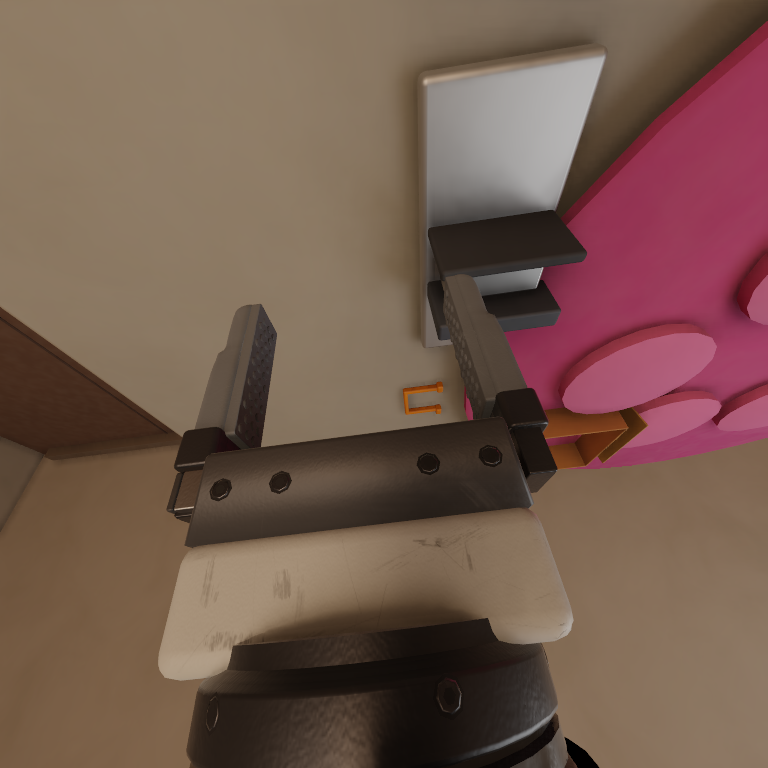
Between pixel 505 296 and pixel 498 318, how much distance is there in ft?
0.098

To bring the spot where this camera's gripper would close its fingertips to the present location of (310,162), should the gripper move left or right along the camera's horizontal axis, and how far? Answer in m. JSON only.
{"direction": "left", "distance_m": 0.046}

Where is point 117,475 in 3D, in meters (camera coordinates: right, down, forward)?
(-1.670, 0.573, 2.007)

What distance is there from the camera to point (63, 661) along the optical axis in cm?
148.0

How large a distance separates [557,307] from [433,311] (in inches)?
4.30

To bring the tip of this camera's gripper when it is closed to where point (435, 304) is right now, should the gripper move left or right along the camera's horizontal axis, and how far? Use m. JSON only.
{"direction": "right", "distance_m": 0.060}

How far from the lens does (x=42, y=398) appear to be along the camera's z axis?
167.6cm

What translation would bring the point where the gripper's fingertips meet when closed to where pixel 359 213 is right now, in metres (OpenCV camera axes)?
(-0.011, -0.120, 0.157)

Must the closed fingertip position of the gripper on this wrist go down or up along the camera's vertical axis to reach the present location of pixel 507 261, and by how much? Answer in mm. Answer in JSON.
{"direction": "up", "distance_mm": 61}

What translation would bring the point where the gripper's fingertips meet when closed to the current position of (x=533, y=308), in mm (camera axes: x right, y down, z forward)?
(145, -37, 161)

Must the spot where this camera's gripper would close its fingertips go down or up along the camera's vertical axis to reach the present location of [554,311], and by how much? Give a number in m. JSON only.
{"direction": "up", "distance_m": 0.034}

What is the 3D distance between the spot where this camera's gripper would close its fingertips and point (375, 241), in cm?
20.8

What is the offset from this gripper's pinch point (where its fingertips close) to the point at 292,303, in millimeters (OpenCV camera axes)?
(-91, -59, 230)

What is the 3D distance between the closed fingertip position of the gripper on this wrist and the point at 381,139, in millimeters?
191

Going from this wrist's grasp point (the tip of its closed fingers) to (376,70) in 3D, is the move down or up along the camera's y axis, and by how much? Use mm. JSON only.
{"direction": "up", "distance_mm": 175}

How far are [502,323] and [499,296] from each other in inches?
1.18

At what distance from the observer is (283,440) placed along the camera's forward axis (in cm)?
61.8

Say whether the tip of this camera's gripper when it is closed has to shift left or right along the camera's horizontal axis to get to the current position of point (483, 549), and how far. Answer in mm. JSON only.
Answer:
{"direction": "right", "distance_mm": 28}

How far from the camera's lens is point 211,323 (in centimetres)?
37.0

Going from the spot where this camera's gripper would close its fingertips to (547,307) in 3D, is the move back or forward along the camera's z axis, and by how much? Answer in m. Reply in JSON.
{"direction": "forward", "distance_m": 0.160}
